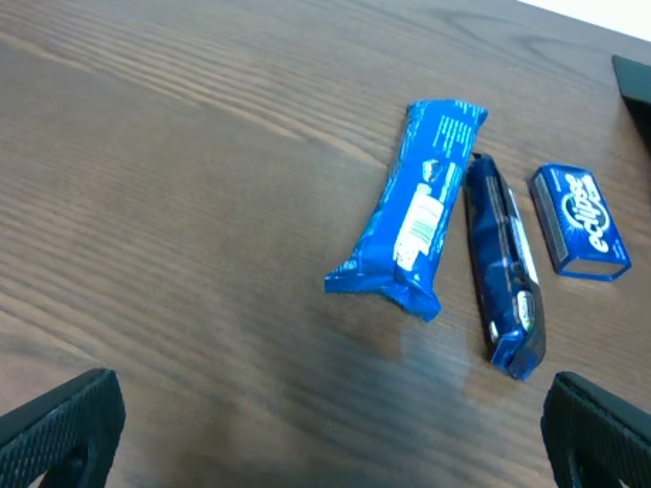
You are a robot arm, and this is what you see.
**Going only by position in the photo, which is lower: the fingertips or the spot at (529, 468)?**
the spot at (529, 468)

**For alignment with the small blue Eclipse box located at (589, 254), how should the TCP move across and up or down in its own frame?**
15.1 centimetres to the right, 5.6 centimetres down

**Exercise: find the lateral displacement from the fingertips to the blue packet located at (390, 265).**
2.9 centimetres to the right

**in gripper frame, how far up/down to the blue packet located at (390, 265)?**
3.7 centimetres down

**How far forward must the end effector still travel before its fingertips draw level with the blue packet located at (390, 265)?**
11.7 centimetres

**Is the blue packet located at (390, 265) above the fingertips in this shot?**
yes

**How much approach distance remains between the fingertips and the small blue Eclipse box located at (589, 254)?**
16.2 centimetres

